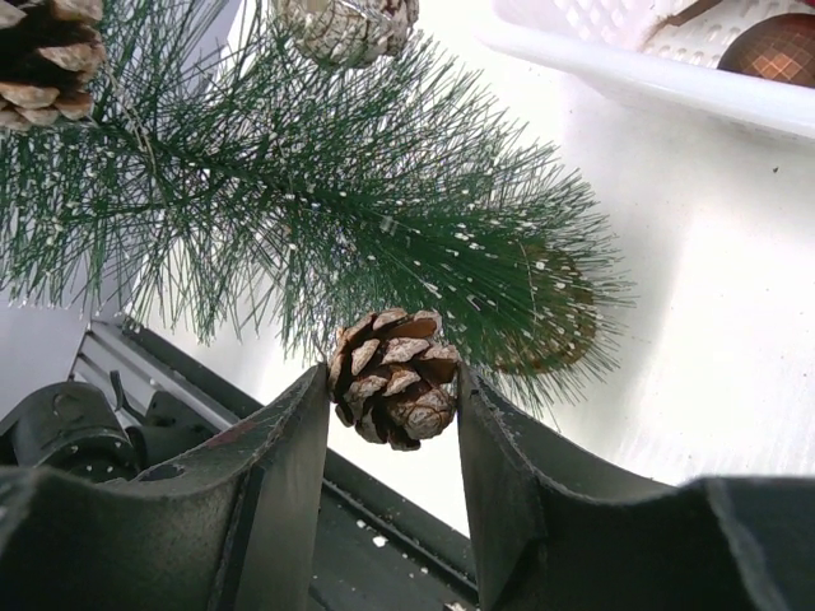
Input: Starting a slow downward pan at the top of the picture, which would a viewer see before the other: the brown bauble at (777,50) or the pinecone at (391,368)?
Output: The brown bauble.
Input: From the camera's view, which side of the brown bauble at (777,50) faces away from the pinecone at (391,368), left or right, so a sideways reach there won't hit the pinecone at (391,368)?
Output: Right.
Input: Does the brown bauble at (777,50) come before or after the image centre in a left-to-right scan?
Output: After.
